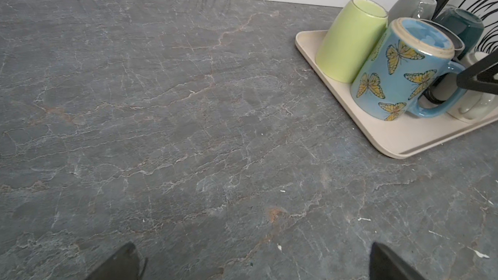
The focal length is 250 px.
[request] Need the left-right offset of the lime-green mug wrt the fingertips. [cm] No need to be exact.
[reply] right 14
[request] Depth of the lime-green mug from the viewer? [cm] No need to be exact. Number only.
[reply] 38
